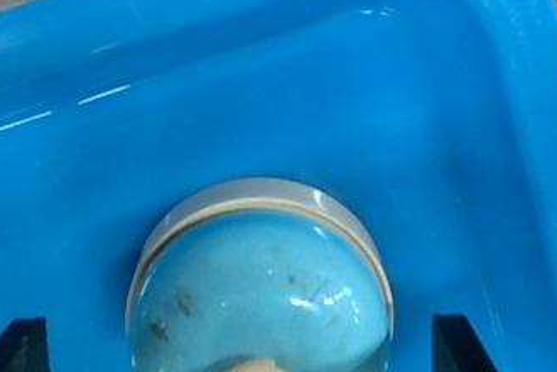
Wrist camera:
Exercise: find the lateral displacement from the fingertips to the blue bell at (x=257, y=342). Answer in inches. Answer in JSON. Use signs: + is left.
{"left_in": -0.2}

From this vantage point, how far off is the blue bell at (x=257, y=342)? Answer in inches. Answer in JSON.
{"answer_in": 5.1}

